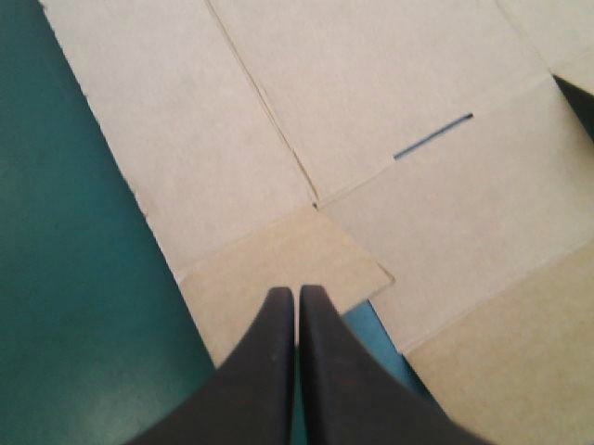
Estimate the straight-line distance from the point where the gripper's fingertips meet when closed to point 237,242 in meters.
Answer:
0.173

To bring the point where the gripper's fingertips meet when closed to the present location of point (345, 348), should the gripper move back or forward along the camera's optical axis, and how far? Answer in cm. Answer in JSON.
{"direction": "back", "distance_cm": 3.5}

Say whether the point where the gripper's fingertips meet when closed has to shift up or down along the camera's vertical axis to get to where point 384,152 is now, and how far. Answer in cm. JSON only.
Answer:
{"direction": "up", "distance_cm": 6.2}

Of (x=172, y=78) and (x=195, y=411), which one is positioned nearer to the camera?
(x=195, y=411)

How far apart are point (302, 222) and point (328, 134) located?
0.063 m

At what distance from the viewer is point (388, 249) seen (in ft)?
0.953

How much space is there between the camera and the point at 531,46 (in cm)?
31.2

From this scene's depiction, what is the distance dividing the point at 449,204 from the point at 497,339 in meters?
0.085

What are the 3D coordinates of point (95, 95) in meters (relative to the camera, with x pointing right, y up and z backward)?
(-0.131, 0.069, -0.307)

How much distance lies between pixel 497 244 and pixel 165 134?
224 mm

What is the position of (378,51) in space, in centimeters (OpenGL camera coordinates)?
(5.7, 10.0, -31.2)

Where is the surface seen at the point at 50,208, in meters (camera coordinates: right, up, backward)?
(-0.156, -0.006, -0.298)

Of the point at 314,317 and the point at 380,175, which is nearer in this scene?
the point at 314,317

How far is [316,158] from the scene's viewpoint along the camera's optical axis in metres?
0.299

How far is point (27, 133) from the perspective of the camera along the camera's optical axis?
0.306 m

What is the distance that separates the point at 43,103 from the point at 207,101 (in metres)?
0.110

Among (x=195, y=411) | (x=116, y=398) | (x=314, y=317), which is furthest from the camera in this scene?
(x=116, y=398)

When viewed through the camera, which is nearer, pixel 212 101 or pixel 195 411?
pixel 195 411

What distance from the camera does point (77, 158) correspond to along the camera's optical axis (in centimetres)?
30.4

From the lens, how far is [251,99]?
30.6 cm

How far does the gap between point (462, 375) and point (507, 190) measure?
11.8 centimetres

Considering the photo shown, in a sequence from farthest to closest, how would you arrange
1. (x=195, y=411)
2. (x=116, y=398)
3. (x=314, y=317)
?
1. (x=116, y=398)
2. (x=314, y=317)
3. (x=195, y=411)

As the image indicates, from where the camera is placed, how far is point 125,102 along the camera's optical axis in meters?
0.305

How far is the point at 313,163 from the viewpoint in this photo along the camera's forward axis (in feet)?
0.980

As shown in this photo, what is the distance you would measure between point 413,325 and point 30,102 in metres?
0.290

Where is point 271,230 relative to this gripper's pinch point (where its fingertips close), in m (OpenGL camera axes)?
(-0.015, 0.012, -0.167)

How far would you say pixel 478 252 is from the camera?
290 mm
